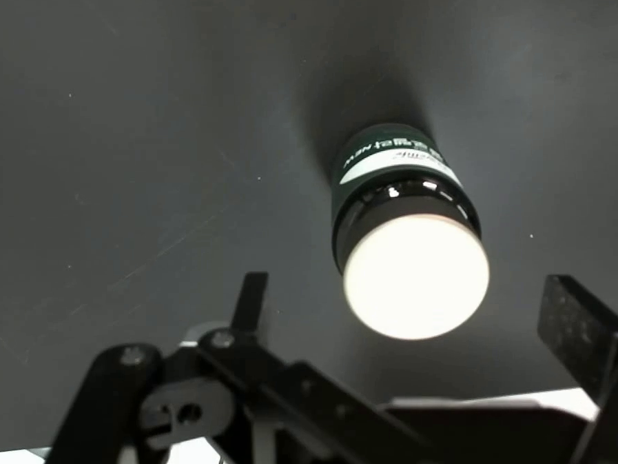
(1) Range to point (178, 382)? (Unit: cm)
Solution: 10.9
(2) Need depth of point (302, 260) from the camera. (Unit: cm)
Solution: 31.9
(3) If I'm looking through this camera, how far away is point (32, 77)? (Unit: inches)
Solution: 10.8
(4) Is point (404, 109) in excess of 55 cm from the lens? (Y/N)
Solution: N
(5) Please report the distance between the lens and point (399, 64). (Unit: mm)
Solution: 263
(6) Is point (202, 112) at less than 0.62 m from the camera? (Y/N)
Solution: Y
